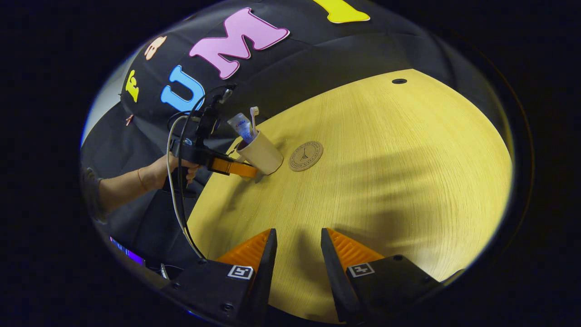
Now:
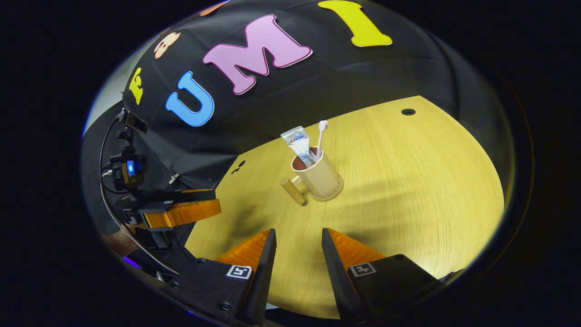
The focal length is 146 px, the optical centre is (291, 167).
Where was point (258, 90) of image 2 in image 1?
[242, 72]
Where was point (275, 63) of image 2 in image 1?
[255, 47]
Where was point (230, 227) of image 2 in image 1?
[219, 206]
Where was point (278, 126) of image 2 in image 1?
[269, 106]
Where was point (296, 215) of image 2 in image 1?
[274, 188]
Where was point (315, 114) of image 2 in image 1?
[303, 91]
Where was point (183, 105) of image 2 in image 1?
[176, 96]
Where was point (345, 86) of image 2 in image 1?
[330, 61]
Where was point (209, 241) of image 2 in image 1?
[203, 223]
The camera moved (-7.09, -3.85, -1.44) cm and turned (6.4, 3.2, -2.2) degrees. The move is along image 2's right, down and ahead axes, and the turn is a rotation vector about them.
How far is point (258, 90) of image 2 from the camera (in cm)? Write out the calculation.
Same point in image 1: (242, 72)
Lens distortion: too large to triangulate
Depth by eye ≈ 49.3 cm
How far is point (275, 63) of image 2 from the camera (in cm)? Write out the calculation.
Same point in image 1: (255, 47)
Lens distortion: too large to triangulate
Depth by eye ≈ 39.1 cm
